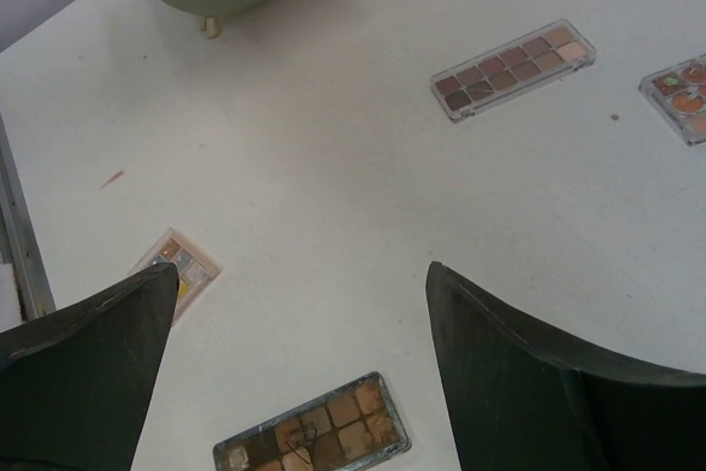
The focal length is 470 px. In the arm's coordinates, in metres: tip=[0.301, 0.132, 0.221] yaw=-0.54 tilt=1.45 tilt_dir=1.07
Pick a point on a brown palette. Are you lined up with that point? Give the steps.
Brown palette: at (311, 440)
Where the gripper would land if it went straight down: (393, 402)
Offset right in the picture ≈ -0.057 m
Offset up in the picture ≈ -0.021 m
Picture right, in the arm's axes = (cos(yaw), sin(yaw)) = (cos(-0.54), sin(-0.54)) = (0.858, -0.514)
Picture up, in the arm's axes = (-sin(yaw), cos(yaw)) = (0.514, 0.858)
Move = offset right × picture right + offset up × picture up = -0.057 × (0.858, -0.514) + (-0.021) × (0.514, 0.858) = (-0.060, 0.011) m
New position = tip + move = (0.301, 0.132) + (-0.060, 0.011) = (0.241, 0.143) m
Distance to move = √((-0.060)² + 0.011²) = 0.061 m
Lined up (within 0.02 m)? 0.061 ≥ 0.02, so no
